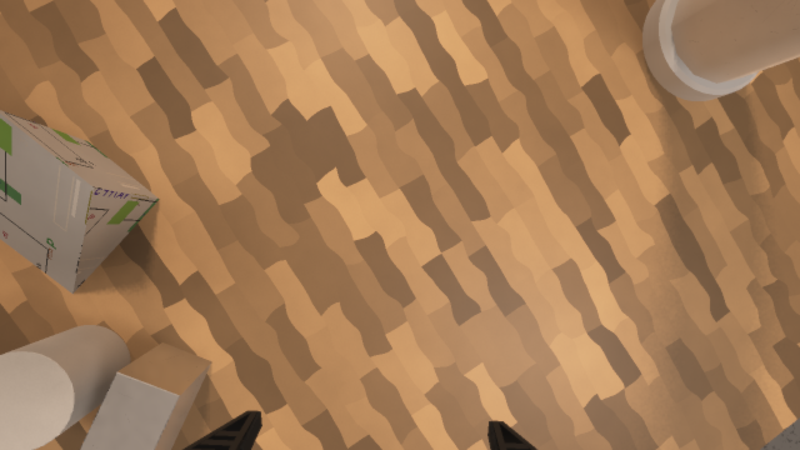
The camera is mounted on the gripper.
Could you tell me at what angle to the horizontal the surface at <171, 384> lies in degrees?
90 deg
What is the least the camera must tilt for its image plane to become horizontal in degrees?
8 deg
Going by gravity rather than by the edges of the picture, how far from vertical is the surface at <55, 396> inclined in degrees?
90 deg
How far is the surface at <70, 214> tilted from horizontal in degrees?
45 deg
